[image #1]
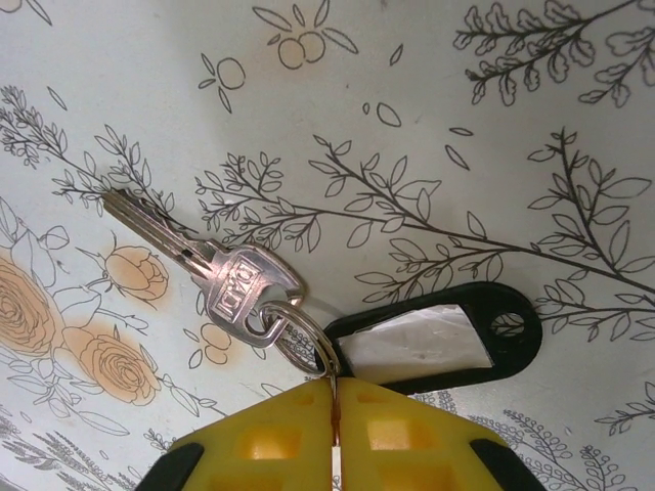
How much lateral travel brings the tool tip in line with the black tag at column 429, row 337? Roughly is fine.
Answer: 2cm right
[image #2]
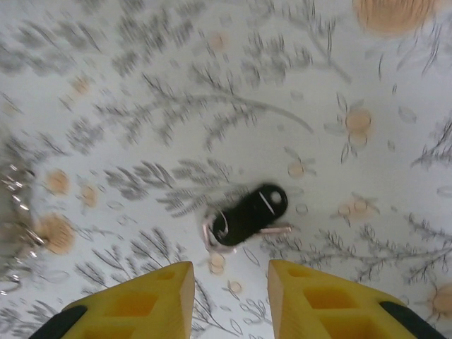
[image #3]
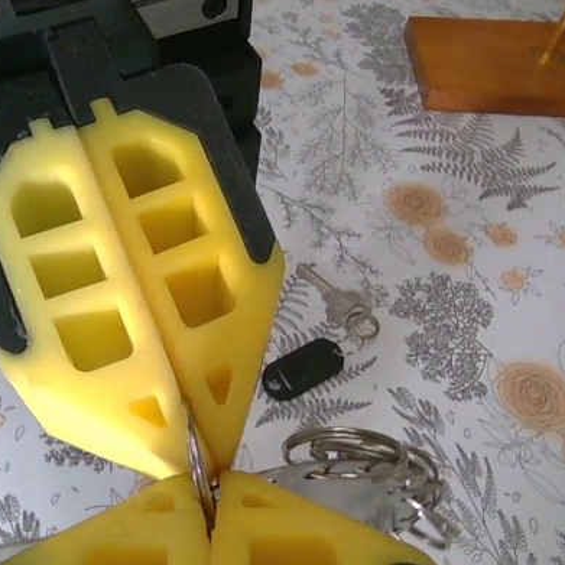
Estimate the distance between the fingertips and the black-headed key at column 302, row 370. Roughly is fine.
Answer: 21cm
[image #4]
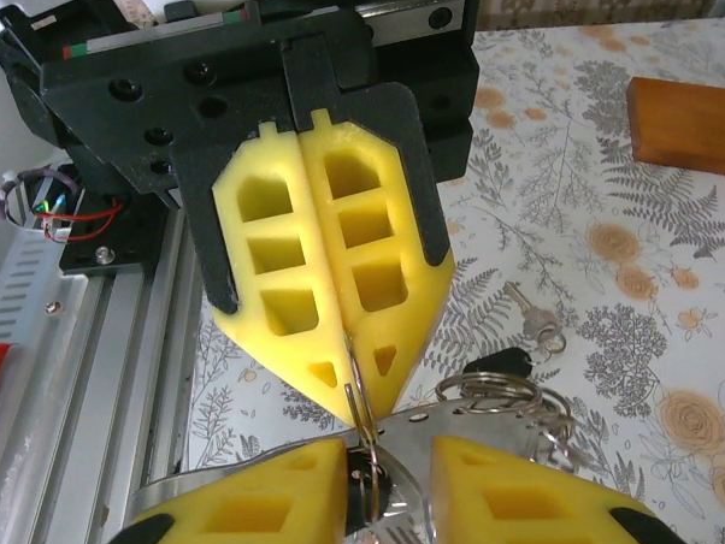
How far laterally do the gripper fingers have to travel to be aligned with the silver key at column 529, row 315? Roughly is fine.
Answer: 10cm right
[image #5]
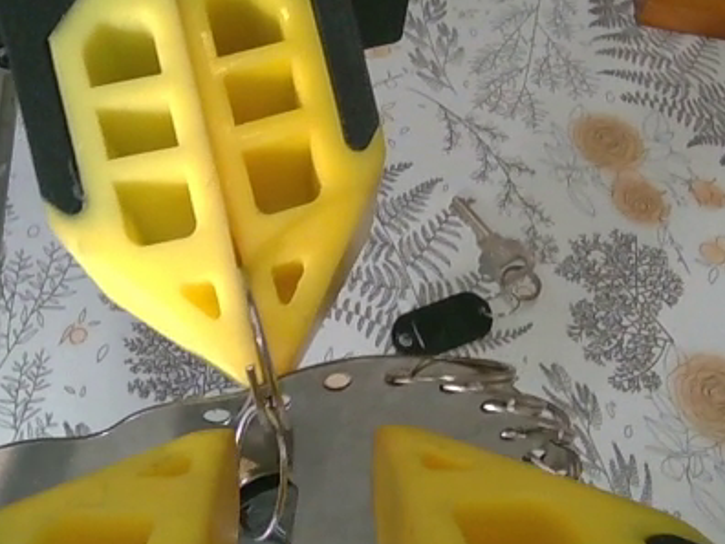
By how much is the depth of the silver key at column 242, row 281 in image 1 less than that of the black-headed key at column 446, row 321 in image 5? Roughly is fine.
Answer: 22cm
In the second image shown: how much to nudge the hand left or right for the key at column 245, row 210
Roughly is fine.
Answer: 1cm right
